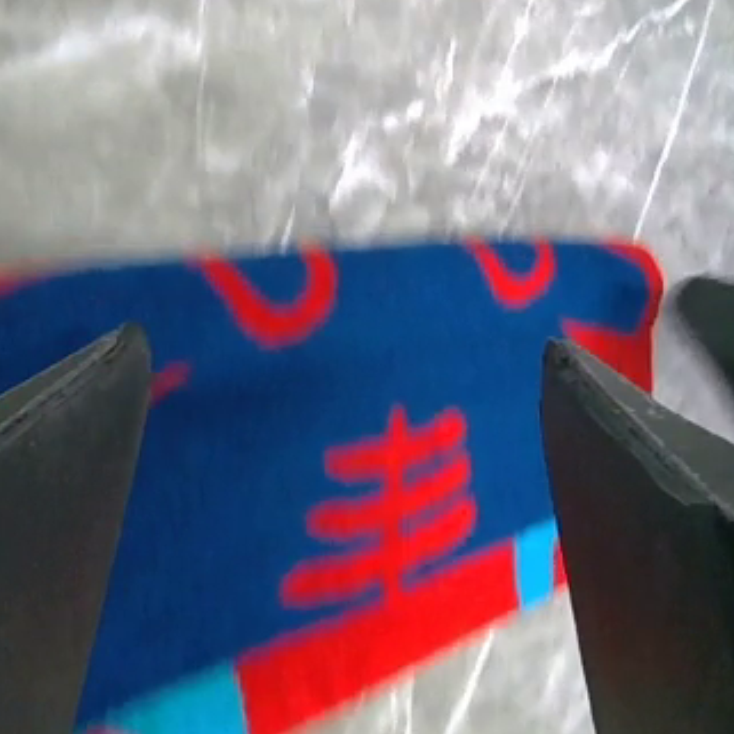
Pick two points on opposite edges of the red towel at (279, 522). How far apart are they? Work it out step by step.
True size ~ 12.2 cm
Endpoints: (257, 254), (296, 728)
Apparent size = sqrt((296 - 257)**2 + (728 - 254)**2) = 476 px
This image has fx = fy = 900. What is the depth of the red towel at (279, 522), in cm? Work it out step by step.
Depth = focal length * true size / apparent size = 900 * 12.2 / 476 = 23.1 cm
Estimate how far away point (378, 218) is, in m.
0.26
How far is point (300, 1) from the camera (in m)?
0.23
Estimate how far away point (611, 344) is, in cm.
31.3
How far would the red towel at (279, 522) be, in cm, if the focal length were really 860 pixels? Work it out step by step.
Depth = focal length * true size / apparent size = 860 * 12.2 / 476 = 22.0 cm
